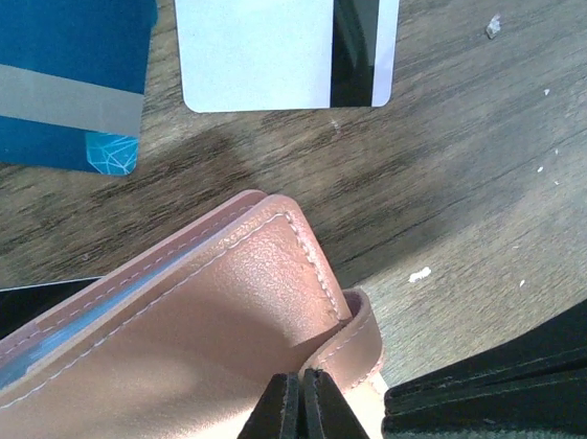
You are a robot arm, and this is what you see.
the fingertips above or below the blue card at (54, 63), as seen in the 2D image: below
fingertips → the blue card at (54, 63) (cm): 8
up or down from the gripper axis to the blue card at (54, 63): up
